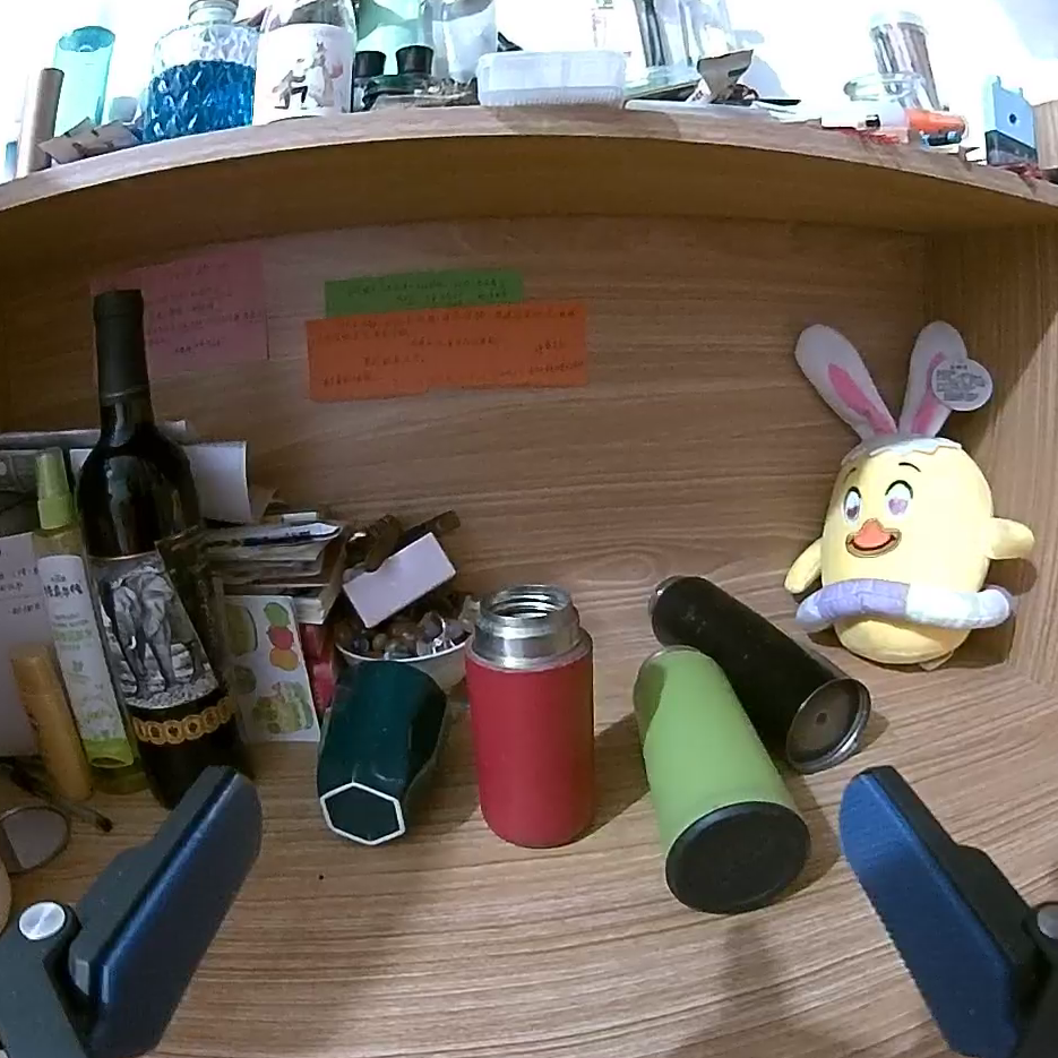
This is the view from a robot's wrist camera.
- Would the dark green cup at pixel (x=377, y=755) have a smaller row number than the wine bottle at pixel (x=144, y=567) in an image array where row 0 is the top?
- no
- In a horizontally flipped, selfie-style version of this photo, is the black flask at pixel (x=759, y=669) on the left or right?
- left
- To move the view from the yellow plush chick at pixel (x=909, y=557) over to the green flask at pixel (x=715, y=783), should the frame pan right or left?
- left
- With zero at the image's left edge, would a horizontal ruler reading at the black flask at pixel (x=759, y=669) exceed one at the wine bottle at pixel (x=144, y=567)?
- yes
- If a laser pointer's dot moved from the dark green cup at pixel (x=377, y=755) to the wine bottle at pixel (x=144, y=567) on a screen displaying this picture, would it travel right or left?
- left
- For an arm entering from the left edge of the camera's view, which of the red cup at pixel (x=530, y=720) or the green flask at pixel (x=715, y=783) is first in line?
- the red cup
